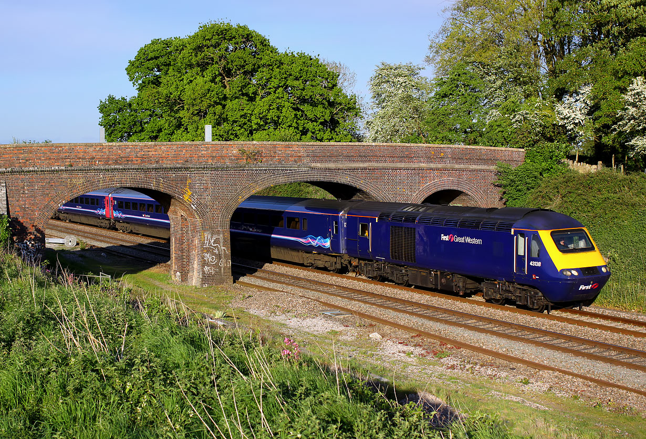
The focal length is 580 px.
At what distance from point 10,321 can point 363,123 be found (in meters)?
42.3

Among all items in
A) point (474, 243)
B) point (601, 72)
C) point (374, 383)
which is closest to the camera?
point (374, 383)

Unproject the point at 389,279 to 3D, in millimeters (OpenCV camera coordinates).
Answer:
(2488, 2252, 21578)

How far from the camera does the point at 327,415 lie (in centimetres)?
717

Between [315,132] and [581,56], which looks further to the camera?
[315,132]

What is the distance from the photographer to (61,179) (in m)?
20.5

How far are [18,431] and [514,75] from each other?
3594 centimetres

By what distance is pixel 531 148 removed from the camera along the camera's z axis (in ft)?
94.0

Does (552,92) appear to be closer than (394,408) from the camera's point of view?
No

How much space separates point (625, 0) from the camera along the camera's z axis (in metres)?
26.4

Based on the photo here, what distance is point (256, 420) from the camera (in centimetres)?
723

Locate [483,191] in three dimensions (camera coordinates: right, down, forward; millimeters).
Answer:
(7987, -1394, 28594)

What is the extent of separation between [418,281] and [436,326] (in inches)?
169

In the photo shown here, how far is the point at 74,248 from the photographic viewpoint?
32406mm

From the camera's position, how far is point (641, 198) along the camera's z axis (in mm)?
21234

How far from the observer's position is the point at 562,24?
29.8 meters

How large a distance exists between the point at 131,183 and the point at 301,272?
8.07 metres

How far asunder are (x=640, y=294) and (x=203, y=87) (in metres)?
29.9

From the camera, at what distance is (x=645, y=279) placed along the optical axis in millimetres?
18047

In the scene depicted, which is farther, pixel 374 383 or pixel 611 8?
pixel 611 8

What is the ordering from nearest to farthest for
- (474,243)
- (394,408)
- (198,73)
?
(394,408)
(474,243)
(198,73)

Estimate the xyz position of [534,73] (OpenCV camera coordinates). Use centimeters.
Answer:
(1338, -926, 3647)

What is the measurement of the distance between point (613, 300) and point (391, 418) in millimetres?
13026
